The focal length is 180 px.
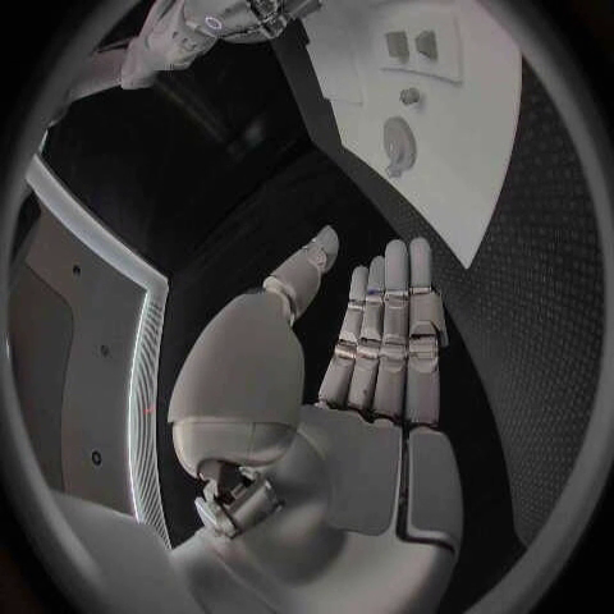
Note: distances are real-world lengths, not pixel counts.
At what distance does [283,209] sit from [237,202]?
0.436 m

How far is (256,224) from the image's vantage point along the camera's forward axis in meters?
1.089

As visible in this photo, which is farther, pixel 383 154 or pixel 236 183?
pixel 236 183

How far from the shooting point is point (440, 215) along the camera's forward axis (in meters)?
0.159

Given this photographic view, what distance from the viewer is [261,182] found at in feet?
3.644

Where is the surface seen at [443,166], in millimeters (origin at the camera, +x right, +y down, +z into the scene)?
(129, -110, 119)

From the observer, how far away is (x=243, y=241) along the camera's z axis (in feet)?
3.574

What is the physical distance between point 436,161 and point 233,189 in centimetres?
130.2

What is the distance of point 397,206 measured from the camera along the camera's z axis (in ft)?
0.819

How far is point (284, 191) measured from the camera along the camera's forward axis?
1081 millimetres

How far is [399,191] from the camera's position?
21.8 centimetres

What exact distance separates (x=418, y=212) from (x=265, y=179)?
3.905 feet

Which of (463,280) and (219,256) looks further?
(219,256)

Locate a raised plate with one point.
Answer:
(409, 47)

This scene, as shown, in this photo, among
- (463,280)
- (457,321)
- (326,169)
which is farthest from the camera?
(326,169)

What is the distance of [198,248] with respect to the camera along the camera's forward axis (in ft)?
4.264

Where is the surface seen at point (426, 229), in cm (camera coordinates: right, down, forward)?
(16.0, -8.6, 20.1)

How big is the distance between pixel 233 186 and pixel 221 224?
1.034 ft

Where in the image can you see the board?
(480,154)
